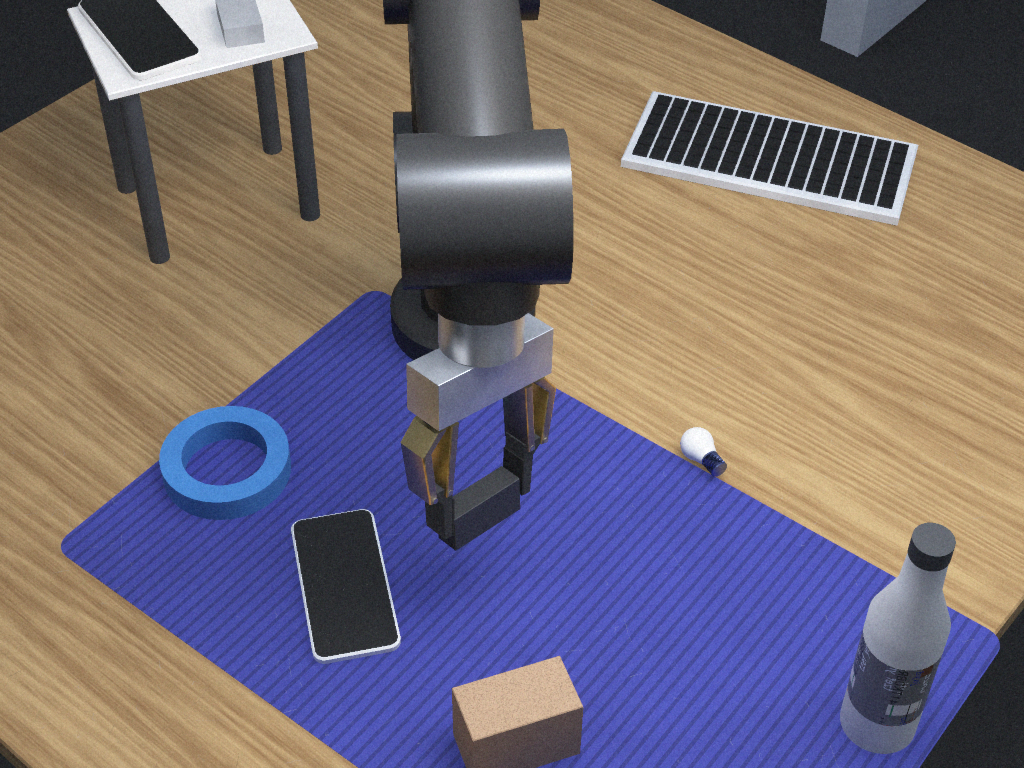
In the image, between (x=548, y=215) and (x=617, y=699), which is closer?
(x=548, y=215)

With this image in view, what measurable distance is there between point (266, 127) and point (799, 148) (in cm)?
57.8

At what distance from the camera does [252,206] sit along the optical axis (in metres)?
1.74

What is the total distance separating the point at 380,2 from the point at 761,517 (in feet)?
2.92

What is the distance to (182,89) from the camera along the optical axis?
188.1 cm

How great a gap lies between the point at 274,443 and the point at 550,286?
345mm

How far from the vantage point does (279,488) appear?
1.46 metres

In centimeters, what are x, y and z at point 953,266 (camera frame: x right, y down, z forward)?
(45.1, -12.0, 168.2)

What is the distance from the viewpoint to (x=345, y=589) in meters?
1.38

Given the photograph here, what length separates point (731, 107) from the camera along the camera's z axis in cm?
184.2

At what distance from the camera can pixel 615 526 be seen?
144.3 centimetres

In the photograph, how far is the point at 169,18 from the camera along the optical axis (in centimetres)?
157.9

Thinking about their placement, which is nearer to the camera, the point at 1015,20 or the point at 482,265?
the point at 482,265

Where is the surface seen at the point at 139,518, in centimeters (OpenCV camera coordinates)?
(-32.7, 11.8, 144.5)

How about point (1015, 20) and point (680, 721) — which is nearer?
point (680, 721)

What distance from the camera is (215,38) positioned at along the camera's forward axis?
1571 mm

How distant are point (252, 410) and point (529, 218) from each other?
1.624ft
